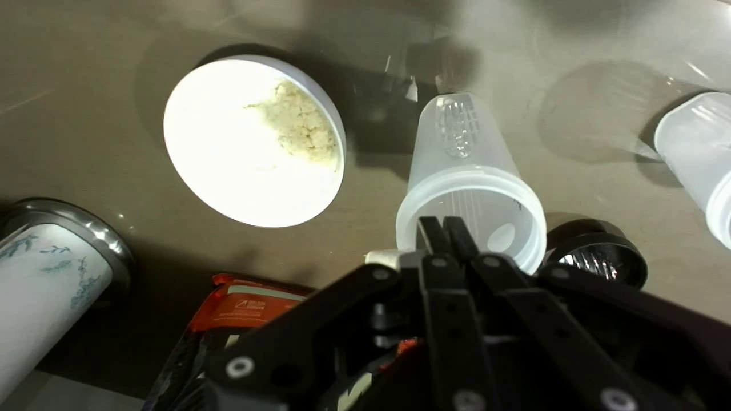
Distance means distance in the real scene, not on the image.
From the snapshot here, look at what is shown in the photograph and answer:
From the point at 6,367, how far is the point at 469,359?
21.25 inches

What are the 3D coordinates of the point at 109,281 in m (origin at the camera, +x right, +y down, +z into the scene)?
(-0.346, 0.101, 0.561)

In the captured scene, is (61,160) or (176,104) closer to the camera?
(176,104)

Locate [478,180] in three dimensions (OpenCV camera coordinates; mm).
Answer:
(62, -15, 237)

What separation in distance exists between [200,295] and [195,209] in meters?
0.156

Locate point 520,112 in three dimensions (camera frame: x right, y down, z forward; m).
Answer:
(0.143, -0.088, 0.392)

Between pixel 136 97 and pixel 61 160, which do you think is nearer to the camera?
pixel 136 97

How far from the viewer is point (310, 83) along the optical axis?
353 mm

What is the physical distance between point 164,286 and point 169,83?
30.8cm

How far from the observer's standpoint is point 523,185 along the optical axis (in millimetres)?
243

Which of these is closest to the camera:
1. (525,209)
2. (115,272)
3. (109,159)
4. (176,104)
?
(525,209)

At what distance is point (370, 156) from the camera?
0.437 m

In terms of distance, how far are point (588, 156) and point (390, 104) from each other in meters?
0.199

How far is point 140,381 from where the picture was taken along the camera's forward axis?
604 mm

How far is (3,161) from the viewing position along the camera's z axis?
50.3 centimetres

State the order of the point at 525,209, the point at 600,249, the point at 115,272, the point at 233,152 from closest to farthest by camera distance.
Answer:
the point at 525,209, the point at 233,152, the point at 600,249, the point at 115,272

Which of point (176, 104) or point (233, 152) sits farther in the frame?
point (233, 152)

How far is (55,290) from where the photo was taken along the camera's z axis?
19.02 inches

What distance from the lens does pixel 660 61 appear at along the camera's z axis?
354 mm

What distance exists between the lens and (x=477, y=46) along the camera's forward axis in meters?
0.365

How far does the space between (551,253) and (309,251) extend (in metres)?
0.280

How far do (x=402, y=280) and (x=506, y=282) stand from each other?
0.098ft

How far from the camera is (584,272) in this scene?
12.2cm
